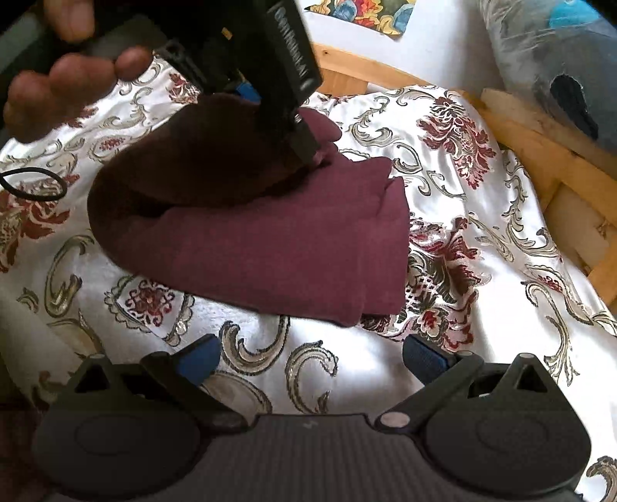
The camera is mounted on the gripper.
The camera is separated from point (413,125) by 37.2 cm.
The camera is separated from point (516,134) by 37.9 cm.
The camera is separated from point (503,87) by 50.7 cm.
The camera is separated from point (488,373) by 7.7 cm.
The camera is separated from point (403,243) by 21.2 cm.
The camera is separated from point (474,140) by 37.1 cm.
